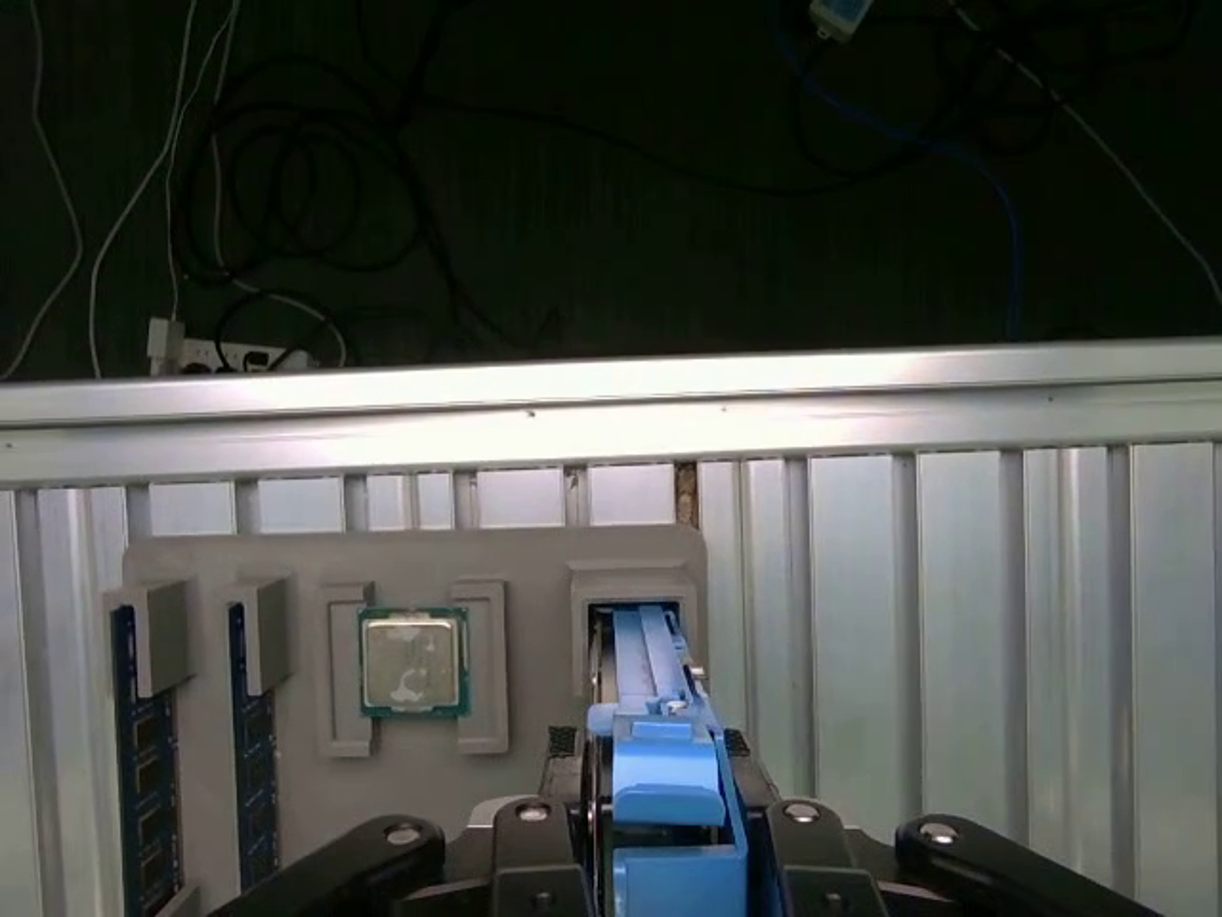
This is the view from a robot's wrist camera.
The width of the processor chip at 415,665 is 3.6 centimeters.
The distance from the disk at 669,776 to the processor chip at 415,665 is 15.7 centimeters.
